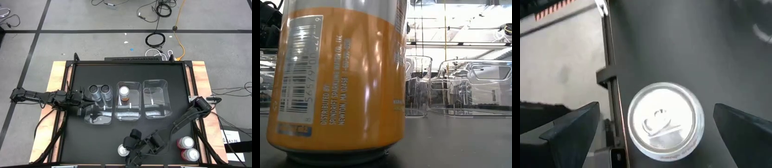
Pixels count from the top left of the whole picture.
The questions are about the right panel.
Lining my fingers up with the upright orange can seen at (666, 119) takes a sideways move of 0.008 meters right.
